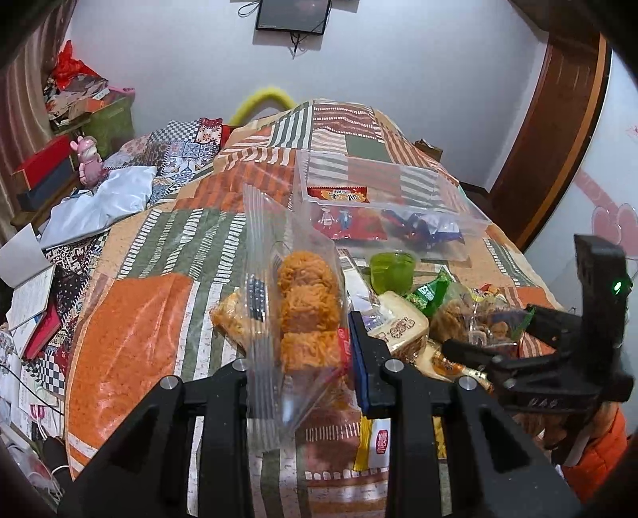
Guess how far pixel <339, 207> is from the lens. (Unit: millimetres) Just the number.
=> 231
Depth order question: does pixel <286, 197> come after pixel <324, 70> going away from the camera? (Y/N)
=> N
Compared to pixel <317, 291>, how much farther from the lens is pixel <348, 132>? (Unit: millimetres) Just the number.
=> 473
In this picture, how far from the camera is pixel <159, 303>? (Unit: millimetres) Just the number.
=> 189
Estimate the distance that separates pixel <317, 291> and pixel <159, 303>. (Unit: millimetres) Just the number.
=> 175
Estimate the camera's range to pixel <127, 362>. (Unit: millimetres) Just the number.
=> 145
